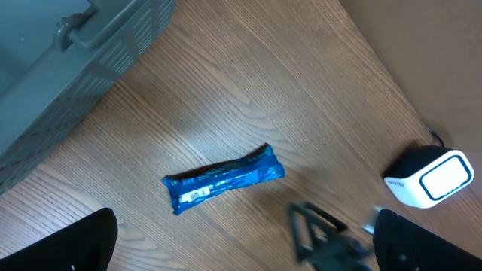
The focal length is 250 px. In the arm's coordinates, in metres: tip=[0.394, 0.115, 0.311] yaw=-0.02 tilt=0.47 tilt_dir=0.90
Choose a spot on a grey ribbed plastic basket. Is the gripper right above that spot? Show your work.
Grey ribbed plastic basket: pixel (50, 97)
Going straight down, the gripper lands at: (183, 140)
Offset right in the image ~ -0.101 m
Offset up in the image ~ 0.052 m
Image right, in the arm's axes = (cos(yaw), sin(yaw)) = (cos(-0.02), sin(-0.02)) = (1.000, -0.020)
Image up, in the arm's axes = (-sin(yaw), cos(yaw)) = (0.020, 1.000)
Move = offset right * image right + offset up * image up = -0.101 * (1.000, -0.020) + 0.052 * (0.020, 1.000) = (-0.100, 0.054) m
Target = tip + move = (0.394, 0.115) + (-0.100, 0.054) = (0.294, 0.169) m
Length of the move = sqrt((-0.100)**2 + 0.054**2) = 0.114 m
Lined up (within 0.02 m)? 0.114 >= 0.02, so no
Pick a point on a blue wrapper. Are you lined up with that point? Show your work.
Blue wrapper: pixel (238, 173)
Going straight down, the gripper lands at: (183, 140)
Offset right in the image ~ 0.084 m
Offset up in the image ~ -0.051 m
Image right, in the arm's axes = (cos(yaw), sin(yaw)) = (cos(-0.02), sin(-0.02)) = (1.000, -0.020)
Image up, in the arm's axes = (-sin(yaw), cos(yaw)) = (0.020, 1.000)
Move = offset right * image right + offset up * image up = 0.084 * (1.000, -0.020) + (-0.051) * (0.020, 1.000) = (0.083, -0.053) m
Target = tip + move = (0.394, 0.115) + (0.083, -0.053) = (0.477, 0.062) m
Length of the move = sqrt(0.083**2 + (-0.053)**2) = 0.098 m
Lined up (within 0.02 m)? 0.098 >= 0.02, so no
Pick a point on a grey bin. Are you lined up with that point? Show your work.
Grey bin: pixel (59, 74)
Going straight down, the gripper lands at: (183, 140)
Offset right in the image ~ -0.095 m
Offset up in the image ~ 0.067 m
Image right, in the arm's axes = (cos(yaw), sin(yaw)) = (cos(-0.02), sin(-0.02)) = (1.000, -0.020)
Image up, in the arm's axes = (-sin(yaw), cos(yaw)) = (0.020, 1.000)
Move = offset right * image right + offset up * image up = -0.095 * (1.000, -0.020) + 0.067 * (0.020, 1.000) = (-0.094, 0.069) m
Target = tip + move = (0.394, 0.115) + (-0.094, 0.069) = (0.300, 0.184) m
Length of the move = sqrt((-0.094)**2 + 0.069**2) = 0.117 m
Lined up (within 0.02 m)? 0.117 >= 0.02, so no
